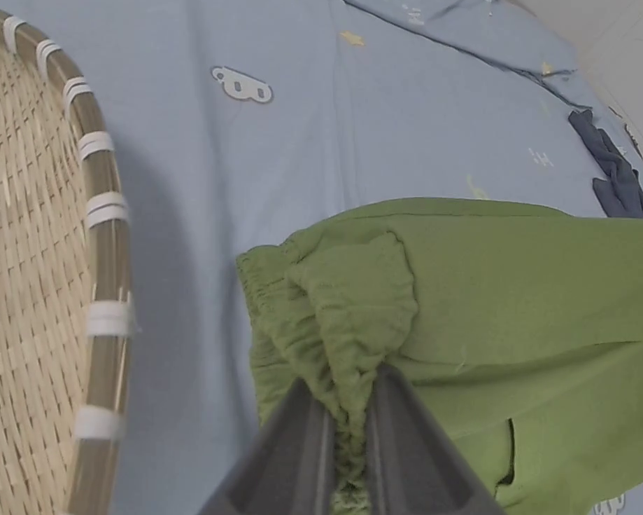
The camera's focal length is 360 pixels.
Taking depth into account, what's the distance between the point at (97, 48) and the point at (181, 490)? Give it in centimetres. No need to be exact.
Around 28 centimetres, point to point.
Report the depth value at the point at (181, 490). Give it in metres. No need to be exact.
Maybe 0.14 metres.
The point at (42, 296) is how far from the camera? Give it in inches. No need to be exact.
5 inches from the camera.
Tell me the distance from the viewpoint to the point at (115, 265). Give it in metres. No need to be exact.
0.09 metres, roughly.
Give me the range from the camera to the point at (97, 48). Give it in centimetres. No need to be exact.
Maybe 21 centimetres.
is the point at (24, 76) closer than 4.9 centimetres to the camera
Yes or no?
no
